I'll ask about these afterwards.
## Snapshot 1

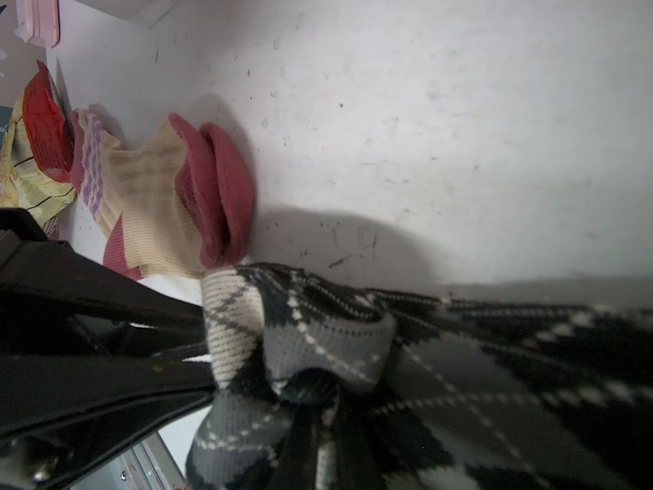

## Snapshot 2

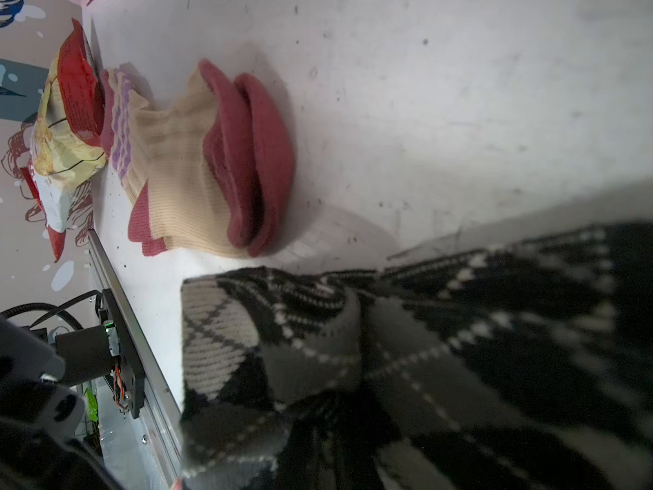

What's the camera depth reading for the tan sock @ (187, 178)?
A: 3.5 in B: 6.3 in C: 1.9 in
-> B: 6.3 in
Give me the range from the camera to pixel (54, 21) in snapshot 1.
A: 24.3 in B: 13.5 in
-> B: 13.5 in
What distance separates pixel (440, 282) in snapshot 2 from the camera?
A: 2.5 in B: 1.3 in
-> A: 2.5 in
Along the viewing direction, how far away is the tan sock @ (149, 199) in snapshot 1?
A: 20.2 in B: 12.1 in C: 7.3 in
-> C: 7.3 in
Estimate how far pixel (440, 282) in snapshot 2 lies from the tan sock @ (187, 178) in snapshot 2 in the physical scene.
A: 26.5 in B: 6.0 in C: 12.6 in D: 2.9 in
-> B: 6.0 in
